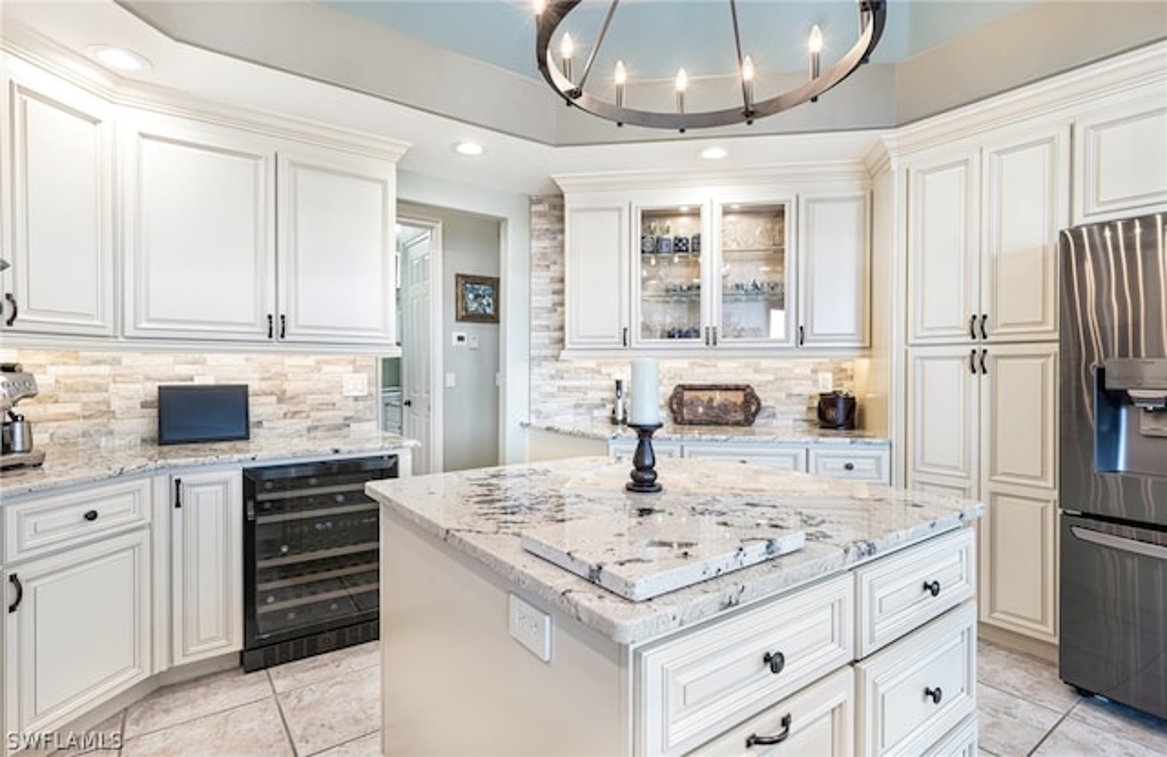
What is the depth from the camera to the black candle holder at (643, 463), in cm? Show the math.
Edges: (643, 424), (643, 493)
Real span across the line of sight ≈ 18.9 cm
Span in pixels = 493 - 424 = 69 px
Focal length ≈ 580 px
Distance from the camera = focal length * real span / span in pixels = 580 * 18.9 / 69 = 158.9 cm
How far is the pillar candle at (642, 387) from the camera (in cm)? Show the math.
Edges: (644, 357), (644, 426)
Real span across the line of sight ≈ 17.9 cm
Span in pixels = 426 - 357 = 69 px
Distance from the camera = focal length * real span / span in pixels = 580 * 17.9 / 69 = 150.5 cm
